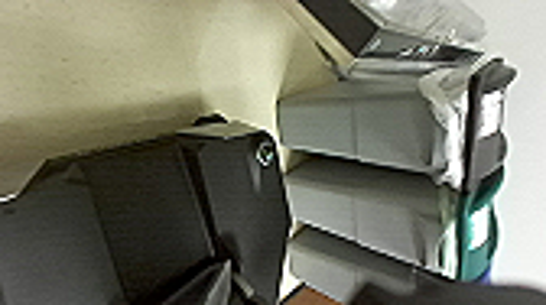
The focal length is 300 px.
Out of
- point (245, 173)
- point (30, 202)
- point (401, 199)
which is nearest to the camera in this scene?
point (30, 202)

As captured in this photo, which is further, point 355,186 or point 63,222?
point 355,186

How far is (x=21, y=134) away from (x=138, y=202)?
31.2cm

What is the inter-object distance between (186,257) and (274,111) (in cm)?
69.9

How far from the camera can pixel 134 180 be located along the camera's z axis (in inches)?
21.11

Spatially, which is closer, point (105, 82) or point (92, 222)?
point (92, 222)

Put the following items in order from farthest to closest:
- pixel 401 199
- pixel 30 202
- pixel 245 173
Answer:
pixel 401 199 → pixel 245 173 → pixel 30 202

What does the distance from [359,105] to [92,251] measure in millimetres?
808

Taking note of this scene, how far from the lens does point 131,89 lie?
76.3 centimetres

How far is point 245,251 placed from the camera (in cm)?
63.6

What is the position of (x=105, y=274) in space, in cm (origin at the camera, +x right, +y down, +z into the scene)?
(-25.9, 18.9, 45.7)

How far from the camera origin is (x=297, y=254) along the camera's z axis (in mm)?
1305

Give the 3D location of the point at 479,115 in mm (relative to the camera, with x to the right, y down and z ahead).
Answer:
(516, -94, 737)

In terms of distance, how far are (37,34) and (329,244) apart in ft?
3.814

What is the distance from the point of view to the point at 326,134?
3.474 ft

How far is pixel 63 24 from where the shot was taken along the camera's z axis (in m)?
0.661

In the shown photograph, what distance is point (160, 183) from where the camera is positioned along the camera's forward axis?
56.7cm

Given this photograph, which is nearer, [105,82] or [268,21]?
[105,82]

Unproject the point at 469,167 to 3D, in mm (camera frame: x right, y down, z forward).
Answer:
(528, 39, 791)

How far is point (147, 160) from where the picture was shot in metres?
0.563

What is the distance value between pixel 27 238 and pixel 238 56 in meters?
0.790

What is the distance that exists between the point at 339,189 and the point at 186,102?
0.629 meters

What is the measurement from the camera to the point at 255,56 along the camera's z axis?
1064 millimetres
